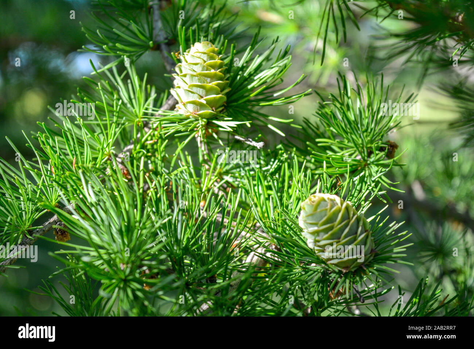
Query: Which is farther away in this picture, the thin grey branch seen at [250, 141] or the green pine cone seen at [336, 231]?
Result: The thin grey branch.
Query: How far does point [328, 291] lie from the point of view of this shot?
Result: 15.6 centimeters.
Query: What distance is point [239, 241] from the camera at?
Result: 17.4 centimeters.
